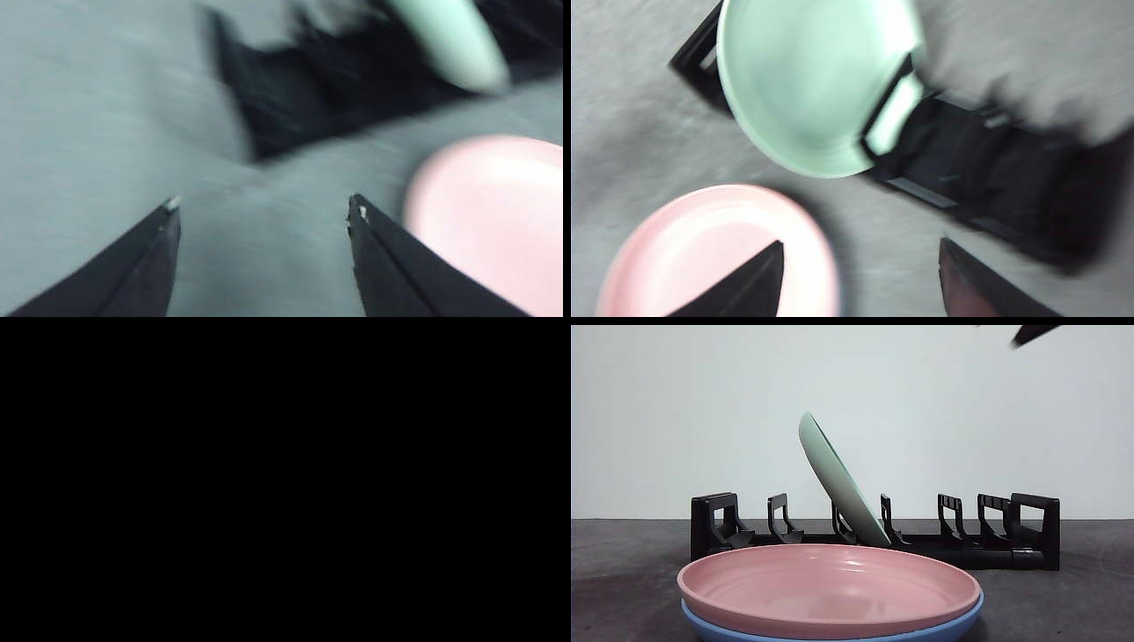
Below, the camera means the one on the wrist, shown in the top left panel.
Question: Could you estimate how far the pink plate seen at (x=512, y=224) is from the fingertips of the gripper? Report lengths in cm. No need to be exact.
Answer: I'd put it at 30 cm.

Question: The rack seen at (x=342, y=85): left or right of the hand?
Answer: The answer is right.

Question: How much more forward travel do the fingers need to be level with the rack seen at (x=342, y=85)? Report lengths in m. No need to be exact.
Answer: 0.28 m forward.

